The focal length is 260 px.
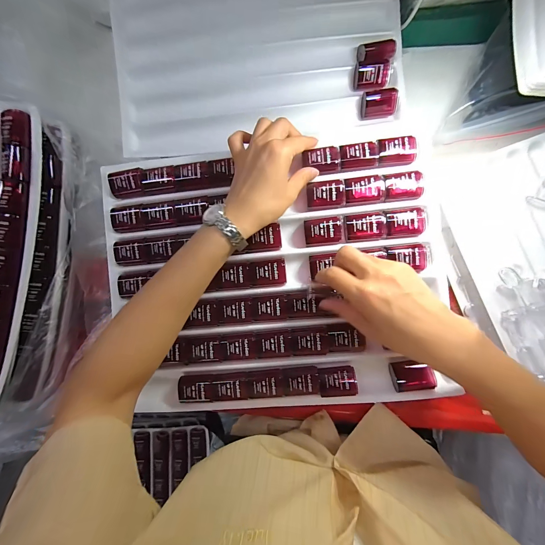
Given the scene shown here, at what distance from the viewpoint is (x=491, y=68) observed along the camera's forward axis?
12.79 inches

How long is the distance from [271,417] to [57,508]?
0.248 metres

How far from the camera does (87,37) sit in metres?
0.429

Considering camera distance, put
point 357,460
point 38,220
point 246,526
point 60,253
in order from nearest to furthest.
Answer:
point 246,526 → point 357,460 → point 38,220 → point 60,253

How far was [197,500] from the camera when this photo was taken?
0.695 feet

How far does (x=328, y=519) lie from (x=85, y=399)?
8.80 inches

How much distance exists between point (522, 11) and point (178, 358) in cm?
51.6

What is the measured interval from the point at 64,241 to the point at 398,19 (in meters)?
0.548

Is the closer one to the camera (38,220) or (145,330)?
(145,330)

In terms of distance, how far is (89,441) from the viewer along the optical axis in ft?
0.649

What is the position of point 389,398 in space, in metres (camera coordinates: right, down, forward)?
(0.130, 0.140, 0.292)

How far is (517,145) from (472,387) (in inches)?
12.57

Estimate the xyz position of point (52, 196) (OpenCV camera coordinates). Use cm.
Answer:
(-30.0, -10.3, 35.7)

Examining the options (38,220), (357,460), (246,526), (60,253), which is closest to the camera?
(246,526)

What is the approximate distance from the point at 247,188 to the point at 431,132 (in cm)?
29.5

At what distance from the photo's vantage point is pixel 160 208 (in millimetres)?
312

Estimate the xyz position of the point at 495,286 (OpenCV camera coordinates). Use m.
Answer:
(0.278, 0.017, 0.326)

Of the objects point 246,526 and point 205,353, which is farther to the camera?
point 205,353

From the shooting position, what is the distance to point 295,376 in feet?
0.960

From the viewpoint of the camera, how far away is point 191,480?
8.88 inches

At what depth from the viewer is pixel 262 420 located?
36.8 centimetres

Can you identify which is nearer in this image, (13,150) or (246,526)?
(246,526)

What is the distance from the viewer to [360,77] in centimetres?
34.4
